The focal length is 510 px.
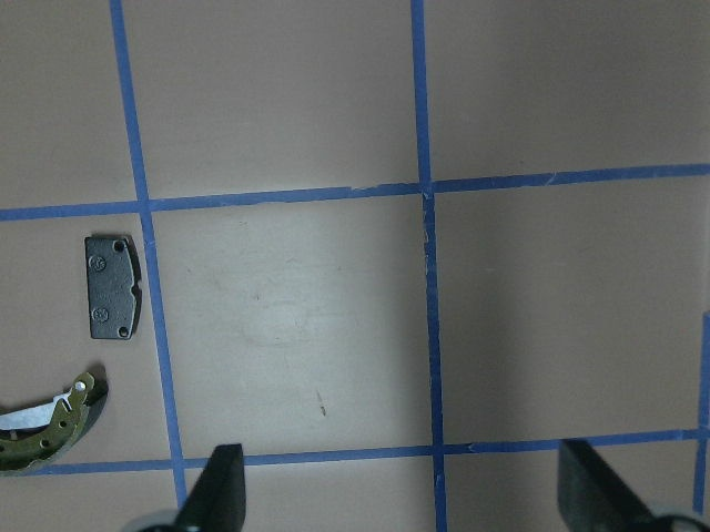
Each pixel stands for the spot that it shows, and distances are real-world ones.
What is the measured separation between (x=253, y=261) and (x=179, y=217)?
0.238 ft

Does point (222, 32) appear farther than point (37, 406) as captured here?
No

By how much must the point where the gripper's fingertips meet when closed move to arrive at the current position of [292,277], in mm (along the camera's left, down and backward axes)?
(69, -49, -287)

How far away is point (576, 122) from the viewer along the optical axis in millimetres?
422

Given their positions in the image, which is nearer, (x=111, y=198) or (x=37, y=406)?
(x=111, y=198)

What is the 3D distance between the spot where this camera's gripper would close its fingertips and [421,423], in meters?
0.324

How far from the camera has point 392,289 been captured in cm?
44.8

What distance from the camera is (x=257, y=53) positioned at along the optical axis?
1.362 ft

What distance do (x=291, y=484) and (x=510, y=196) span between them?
329 millimetres

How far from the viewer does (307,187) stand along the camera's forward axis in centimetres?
43.3

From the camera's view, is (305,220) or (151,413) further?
(151,413)

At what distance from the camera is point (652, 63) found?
0.414 m

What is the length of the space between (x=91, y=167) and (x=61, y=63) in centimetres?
8.6

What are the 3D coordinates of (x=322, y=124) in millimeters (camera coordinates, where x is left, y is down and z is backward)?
(29, -118, -424)

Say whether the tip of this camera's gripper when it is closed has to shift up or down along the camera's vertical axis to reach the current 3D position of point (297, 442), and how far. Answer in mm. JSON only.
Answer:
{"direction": "down", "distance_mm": 104}

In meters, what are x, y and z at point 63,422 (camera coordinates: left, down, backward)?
(0.260, 0.137, -0.453)

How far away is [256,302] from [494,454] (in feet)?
0.848

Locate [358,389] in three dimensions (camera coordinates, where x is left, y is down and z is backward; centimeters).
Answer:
(-0.1, 11.0, -46.4)

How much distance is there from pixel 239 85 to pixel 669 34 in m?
0.349

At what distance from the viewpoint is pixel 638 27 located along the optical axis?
1.343 feet

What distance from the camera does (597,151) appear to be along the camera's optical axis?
426mm

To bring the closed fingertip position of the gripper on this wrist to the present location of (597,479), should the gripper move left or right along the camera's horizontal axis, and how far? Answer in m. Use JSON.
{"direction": "right", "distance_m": 0.044}

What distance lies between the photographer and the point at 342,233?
440 millimetres

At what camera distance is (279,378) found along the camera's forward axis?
1.519 ft

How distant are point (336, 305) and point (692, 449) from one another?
1.162 feet
